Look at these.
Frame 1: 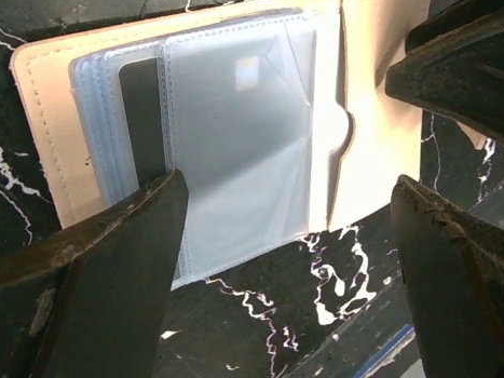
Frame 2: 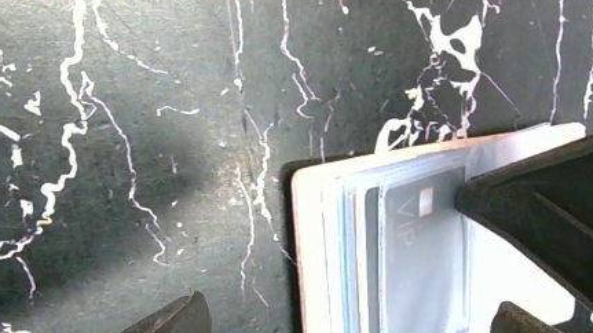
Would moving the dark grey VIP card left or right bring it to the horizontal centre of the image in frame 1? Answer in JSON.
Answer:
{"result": "right"}
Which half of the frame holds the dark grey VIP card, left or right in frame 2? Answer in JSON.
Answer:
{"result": "right"}
